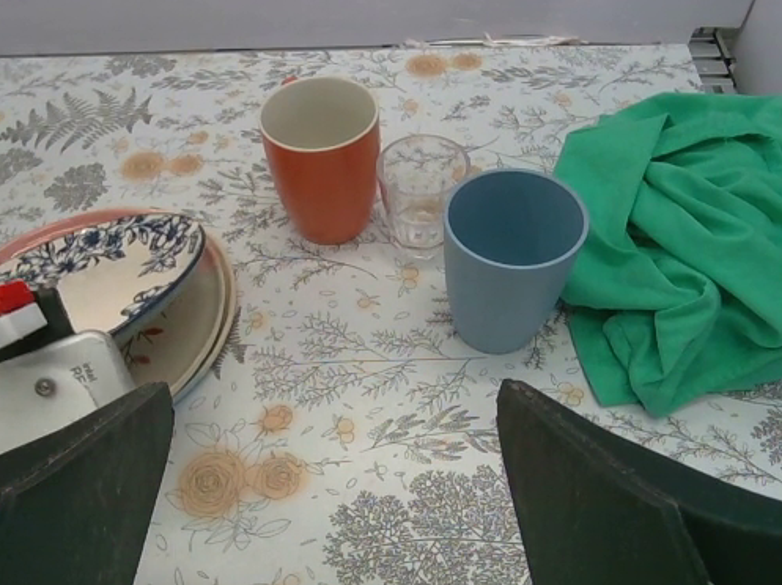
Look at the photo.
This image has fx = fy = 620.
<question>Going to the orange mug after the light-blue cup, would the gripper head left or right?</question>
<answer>left</answer>
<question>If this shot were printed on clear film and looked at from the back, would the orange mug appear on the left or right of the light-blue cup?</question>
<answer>right</answer>
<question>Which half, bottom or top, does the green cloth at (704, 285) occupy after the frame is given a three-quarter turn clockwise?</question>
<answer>top</answer>
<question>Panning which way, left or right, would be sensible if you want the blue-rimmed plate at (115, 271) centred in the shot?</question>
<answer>left</answer>
